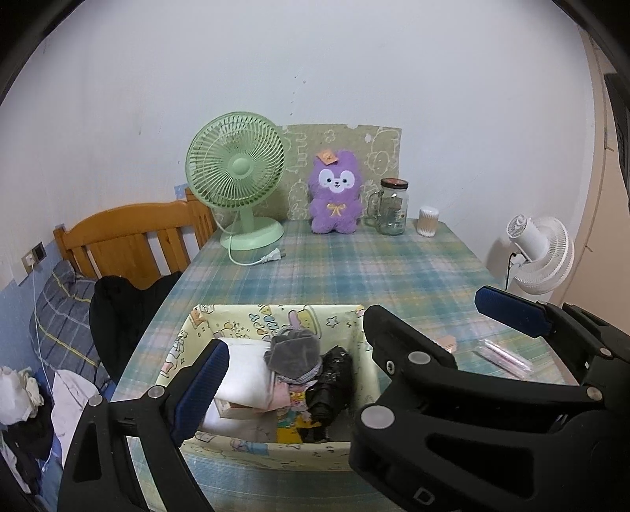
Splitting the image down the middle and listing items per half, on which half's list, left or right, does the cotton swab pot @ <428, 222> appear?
right

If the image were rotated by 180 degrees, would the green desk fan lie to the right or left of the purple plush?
right

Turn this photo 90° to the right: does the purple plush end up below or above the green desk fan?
below

